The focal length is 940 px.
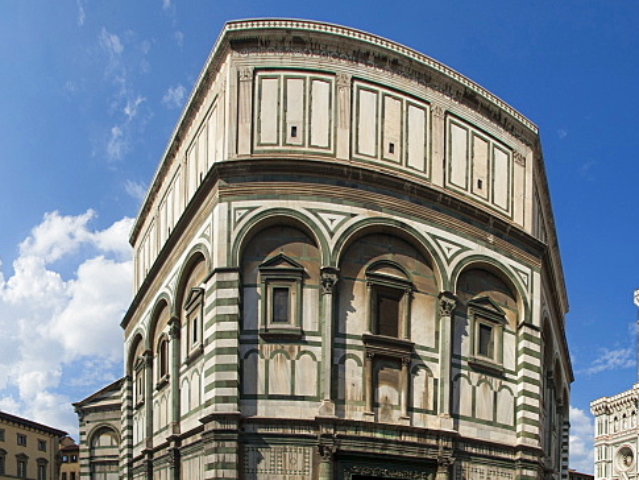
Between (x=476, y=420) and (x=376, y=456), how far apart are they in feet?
13.3

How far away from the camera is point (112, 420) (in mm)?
56350

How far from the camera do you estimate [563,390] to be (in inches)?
1818

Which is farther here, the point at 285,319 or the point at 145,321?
the point at 145,321

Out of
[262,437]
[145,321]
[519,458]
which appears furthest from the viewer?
[145,321]

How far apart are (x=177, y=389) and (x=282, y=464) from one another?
761cm

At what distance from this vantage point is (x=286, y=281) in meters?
25.3

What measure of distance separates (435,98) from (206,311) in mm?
9389

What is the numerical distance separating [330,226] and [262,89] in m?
4.30

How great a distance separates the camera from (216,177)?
25665 millimetres

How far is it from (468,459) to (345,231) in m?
7.63

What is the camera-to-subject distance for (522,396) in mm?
29098

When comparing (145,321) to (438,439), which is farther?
(145,321)

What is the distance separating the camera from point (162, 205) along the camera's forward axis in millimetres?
38584

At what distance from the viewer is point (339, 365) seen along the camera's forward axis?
82.3 ft

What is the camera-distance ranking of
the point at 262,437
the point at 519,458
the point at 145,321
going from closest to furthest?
the point at 262,437 < the point at 519,458 < the point at 145,321

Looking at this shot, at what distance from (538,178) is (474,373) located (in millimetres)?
10339

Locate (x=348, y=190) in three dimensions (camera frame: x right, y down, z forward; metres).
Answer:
(0.81, -1.36, 25.88)

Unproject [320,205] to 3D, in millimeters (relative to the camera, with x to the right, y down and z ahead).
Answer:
(54, -946, 25559)

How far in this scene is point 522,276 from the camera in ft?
98.5

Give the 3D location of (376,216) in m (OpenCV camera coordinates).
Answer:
(1.58, -0.64, 26.09)

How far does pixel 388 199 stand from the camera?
86.5 feet
